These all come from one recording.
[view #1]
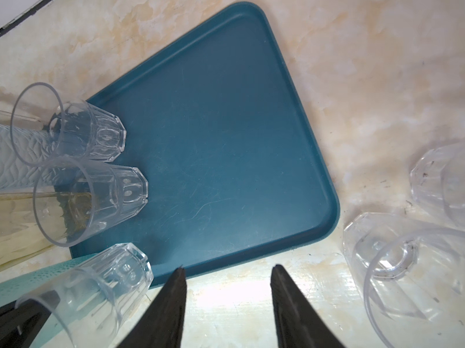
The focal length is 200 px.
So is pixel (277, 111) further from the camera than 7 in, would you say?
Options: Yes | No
Yes
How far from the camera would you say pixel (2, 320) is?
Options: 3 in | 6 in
6 in
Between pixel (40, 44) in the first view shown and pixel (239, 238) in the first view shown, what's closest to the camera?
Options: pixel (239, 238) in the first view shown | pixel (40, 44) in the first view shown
pixel (239, 238) in the first view shown
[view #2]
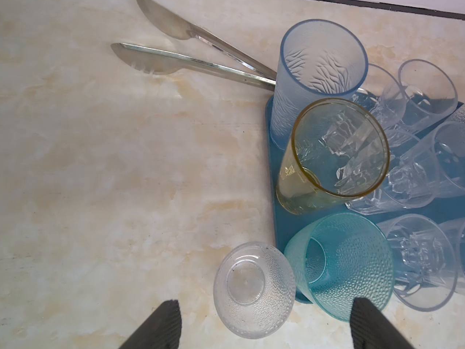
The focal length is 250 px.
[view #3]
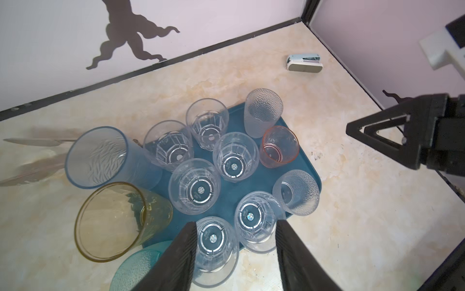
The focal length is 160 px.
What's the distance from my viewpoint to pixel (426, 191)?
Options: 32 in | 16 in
16 in
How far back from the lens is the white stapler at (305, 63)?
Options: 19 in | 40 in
19 in
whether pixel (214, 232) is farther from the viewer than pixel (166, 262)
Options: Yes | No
Yes
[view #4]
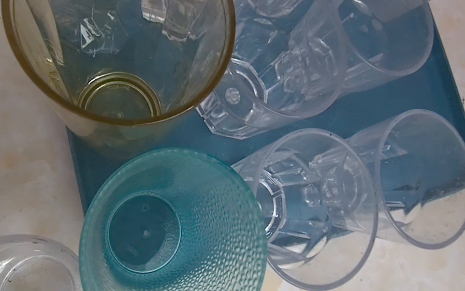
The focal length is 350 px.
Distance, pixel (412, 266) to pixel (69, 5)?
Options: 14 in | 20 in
14 in
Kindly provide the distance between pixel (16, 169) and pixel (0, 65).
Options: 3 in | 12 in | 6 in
3 in
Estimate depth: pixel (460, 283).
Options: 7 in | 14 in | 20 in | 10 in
14 in
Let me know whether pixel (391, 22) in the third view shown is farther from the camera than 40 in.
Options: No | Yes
No
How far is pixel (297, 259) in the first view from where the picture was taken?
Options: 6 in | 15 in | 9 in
9 in
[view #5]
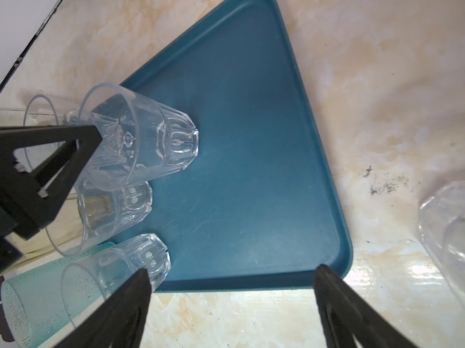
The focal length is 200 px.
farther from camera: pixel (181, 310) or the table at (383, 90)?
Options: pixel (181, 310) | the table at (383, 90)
pixel (181, 310)
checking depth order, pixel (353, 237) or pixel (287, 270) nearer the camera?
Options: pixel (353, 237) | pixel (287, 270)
pixel (353, 237)
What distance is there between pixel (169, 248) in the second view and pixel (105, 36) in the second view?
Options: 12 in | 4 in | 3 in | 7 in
12 in
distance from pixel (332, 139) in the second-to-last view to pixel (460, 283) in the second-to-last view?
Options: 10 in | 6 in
10 in
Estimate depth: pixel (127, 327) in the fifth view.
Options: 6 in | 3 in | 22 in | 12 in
3 in
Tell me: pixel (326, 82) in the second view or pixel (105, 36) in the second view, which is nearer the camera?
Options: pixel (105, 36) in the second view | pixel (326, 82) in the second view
pixel (326, 82) in the second view
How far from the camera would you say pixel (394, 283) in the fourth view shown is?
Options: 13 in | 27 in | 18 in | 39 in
13 in
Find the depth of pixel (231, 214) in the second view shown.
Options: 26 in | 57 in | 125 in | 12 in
12 in
